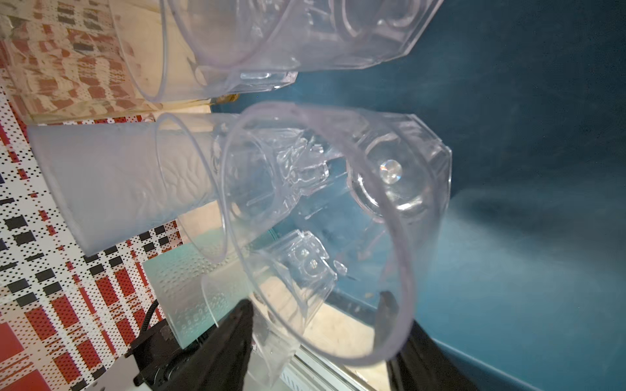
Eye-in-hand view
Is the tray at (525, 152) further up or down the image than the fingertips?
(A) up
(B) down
(A)
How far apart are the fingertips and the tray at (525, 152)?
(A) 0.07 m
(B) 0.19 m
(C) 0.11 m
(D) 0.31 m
(C)
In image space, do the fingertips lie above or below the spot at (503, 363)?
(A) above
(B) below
(A)
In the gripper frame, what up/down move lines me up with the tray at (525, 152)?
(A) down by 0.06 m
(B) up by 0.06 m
(B)
